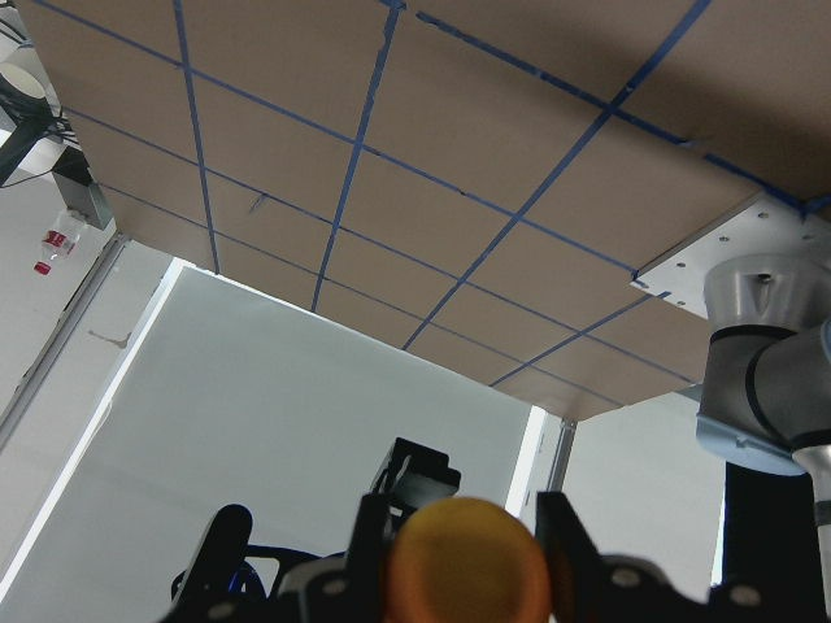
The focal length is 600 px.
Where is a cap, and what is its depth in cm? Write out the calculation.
Pixel: (468, 565)
Edges: (388, 560), (544, 560)
Apparent span = 544 − 388 = 156 px
Physical span ≈ 3.5 cm
Distance from the camera = focal length × physical span ÷ apparent span = 600 × 3.5 ÷ 156 = 13.5 cm
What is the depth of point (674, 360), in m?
1.069
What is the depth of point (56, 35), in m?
0.805
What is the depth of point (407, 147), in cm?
78.1
